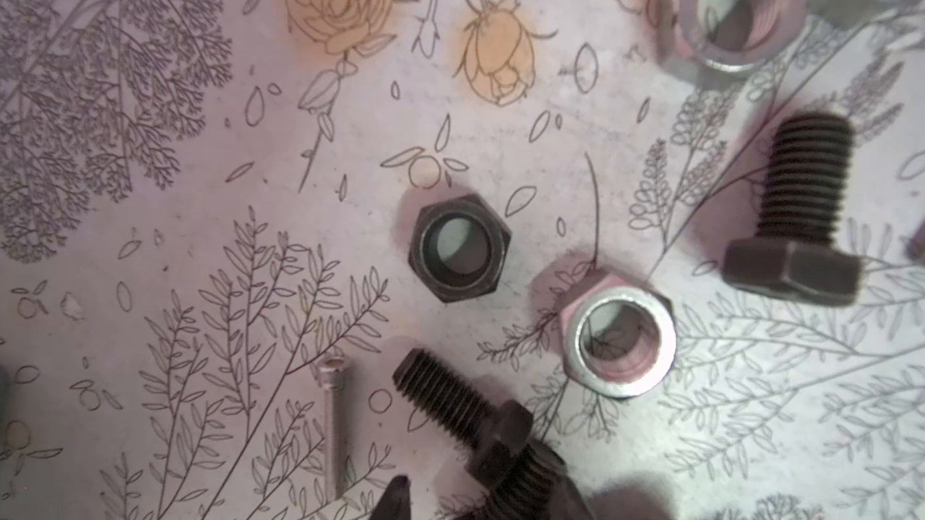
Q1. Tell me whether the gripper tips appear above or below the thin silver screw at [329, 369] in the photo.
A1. Below

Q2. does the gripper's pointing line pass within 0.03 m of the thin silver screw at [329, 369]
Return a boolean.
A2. False

